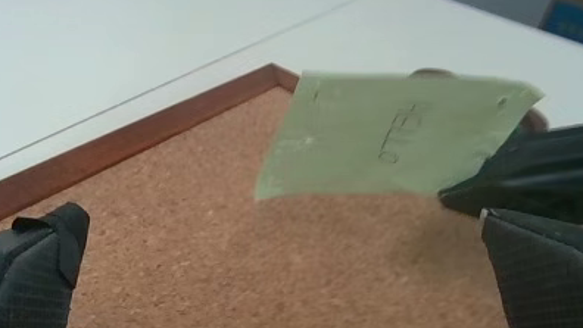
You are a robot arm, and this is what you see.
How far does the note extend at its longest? around 74 mm
